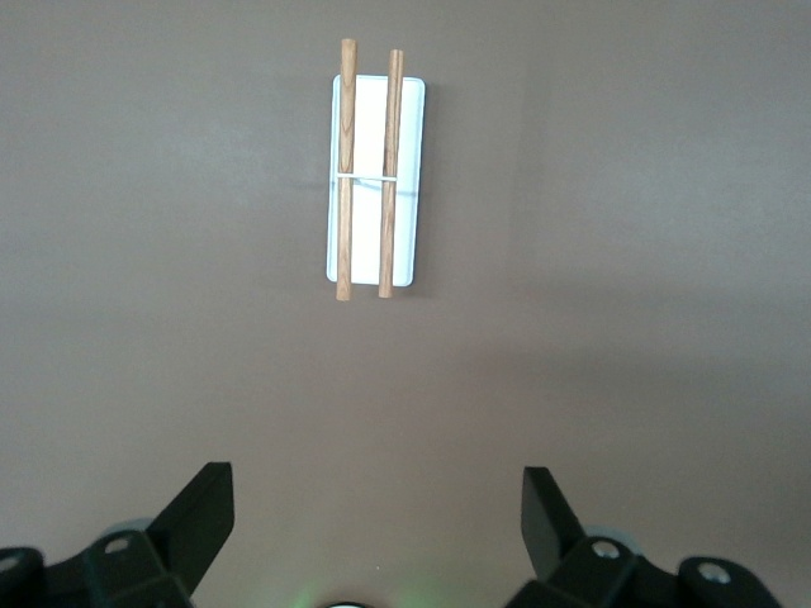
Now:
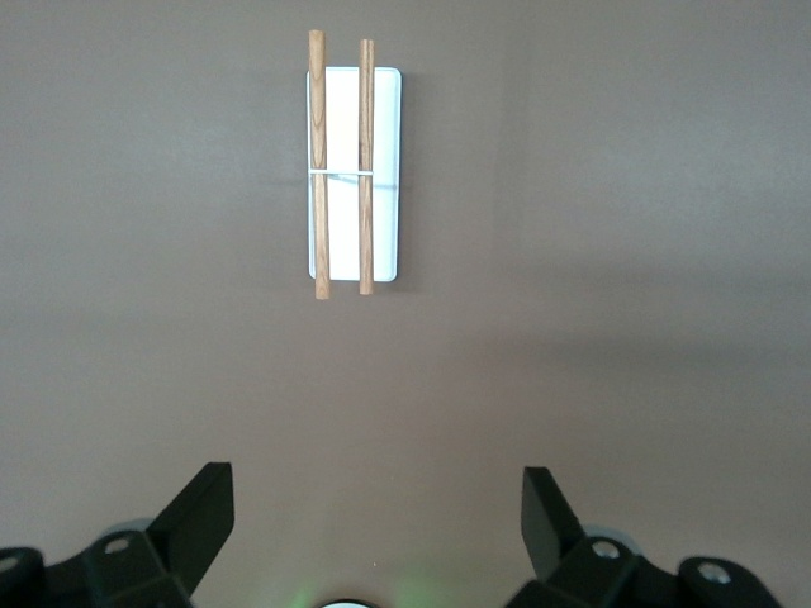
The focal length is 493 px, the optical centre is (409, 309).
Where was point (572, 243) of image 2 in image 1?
[585, 255]
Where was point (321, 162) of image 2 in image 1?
[348, 167]
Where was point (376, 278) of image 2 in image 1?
[395, 282]
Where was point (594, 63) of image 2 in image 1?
[613, 81]
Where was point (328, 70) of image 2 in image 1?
[359, 78]
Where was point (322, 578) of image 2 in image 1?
[325, 579]
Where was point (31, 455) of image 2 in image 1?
[41, 446]
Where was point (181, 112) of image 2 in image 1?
[208, 113]
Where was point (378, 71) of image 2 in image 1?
[405, 81]
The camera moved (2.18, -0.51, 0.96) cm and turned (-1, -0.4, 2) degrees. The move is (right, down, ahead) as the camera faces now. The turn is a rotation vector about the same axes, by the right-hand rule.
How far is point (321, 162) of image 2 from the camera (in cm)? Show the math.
Match in image 1: (348, 167)
Lens distortion: small
With the camera's turn undone = (348, 167) rotated by (1, 0.4, -2) degrees = (346, 160)
Disparity in x = 346 − 321 = 25 px
Pixels from centre = 346 − 409 = -63 px
Depth = (focal length × move right − pixels from centre × move ahead) / disparity = (493 × 2.18 − (-63) × 0.96) / 25 = (1074.74 − (-60.48)) / 25 = 1135.22 / 25 = 45.4 cm
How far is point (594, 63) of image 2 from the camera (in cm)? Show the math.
Match in image 1: (613, 81)
Lens distortion: small
With the camera's turn undone = (613, 81) rotated by (1, 0.4, -2) degrees = (610, 63)
Disparity in x = 610 − 594 = 16 px
Pixels from centre = 610 − 409 = 201 px
Depth = (focal length × move right − pixels from centre × move ahead) / disparity = (493 × 2.18 − 201 × 0.96) / 16 = (1074.74 − 192.96) / 16 = 881.78 / 16 = 55.1 cm
